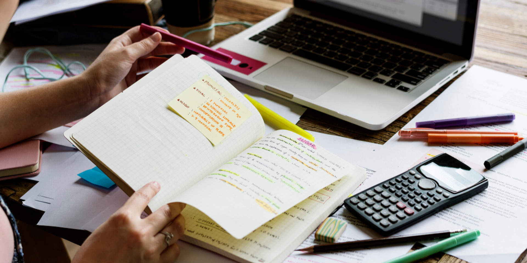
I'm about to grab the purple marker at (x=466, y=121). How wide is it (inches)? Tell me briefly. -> 0.4 inches, roughly.
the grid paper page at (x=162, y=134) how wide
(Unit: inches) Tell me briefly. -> Somewhere near 5.1 inches.
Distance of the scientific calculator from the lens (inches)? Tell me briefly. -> Roughly 23.1 inches from the viewpoint.
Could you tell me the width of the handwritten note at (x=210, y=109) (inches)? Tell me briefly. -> Looks like 2.9 inches.
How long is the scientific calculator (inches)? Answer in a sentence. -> I make the scientific calculator about 5.2 inches.
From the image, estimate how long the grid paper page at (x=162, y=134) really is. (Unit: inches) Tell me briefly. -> Maybe 7.7 inches.
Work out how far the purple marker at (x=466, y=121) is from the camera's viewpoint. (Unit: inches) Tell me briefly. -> Somewhere near 27.5 inches.
